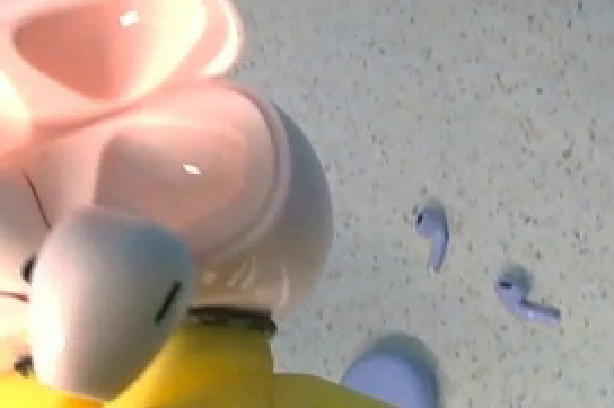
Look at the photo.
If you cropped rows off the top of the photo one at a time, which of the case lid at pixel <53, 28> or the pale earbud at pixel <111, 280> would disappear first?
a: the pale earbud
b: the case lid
b
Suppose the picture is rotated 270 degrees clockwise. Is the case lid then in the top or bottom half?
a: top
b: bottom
b
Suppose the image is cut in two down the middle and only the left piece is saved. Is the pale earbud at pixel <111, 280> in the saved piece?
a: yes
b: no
a
